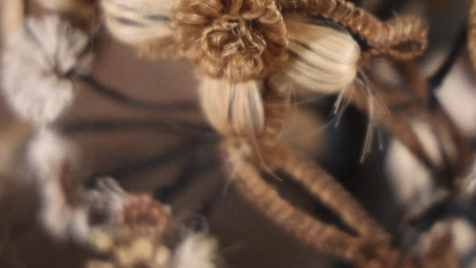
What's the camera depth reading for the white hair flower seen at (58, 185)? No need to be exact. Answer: The white hair flower seen at (58, 185) sits about 32 centimetres away.
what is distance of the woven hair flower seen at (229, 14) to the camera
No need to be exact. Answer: Close to 28 centimetres.
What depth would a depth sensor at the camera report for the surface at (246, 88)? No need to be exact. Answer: 28 centimetres from the camera.
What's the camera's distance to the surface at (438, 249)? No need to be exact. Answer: Roughly 31 centimetres.
